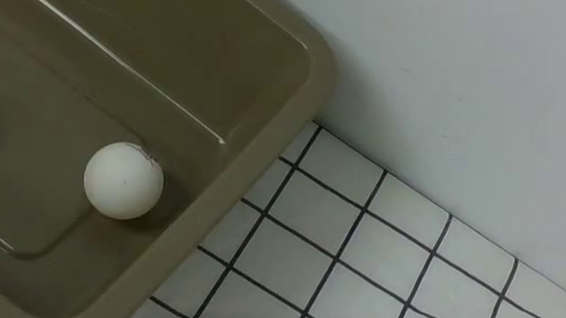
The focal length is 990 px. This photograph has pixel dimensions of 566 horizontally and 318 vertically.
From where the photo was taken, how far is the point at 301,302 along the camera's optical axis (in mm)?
534

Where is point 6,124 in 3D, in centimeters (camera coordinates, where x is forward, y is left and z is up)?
(54.1, 14.8, 1.8)

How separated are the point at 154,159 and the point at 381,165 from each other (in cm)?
13.9

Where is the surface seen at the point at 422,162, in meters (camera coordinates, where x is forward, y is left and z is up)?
(0.580, -0.082, -0.002)

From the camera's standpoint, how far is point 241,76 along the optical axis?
54.5cm

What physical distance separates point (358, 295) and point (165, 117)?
5.84 inches

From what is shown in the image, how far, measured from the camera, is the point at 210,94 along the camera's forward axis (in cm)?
56.6

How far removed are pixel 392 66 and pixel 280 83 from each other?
0.211 ft

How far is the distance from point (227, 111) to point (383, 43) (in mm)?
97

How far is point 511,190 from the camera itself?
1.825 feet

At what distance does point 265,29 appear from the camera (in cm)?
51.8

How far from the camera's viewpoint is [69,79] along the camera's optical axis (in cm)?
56.6

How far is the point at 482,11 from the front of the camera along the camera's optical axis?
48.4cm

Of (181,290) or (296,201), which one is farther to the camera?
(296,201)

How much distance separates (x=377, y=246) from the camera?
0.567 meters

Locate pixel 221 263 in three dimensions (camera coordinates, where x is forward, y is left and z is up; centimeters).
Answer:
(53.4, 3.3, -5.6)

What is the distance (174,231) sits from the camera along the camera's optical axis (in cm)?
43.5

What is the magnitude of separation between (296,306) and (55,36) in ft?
0.684

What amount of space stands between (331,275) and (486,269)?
9.7 cm
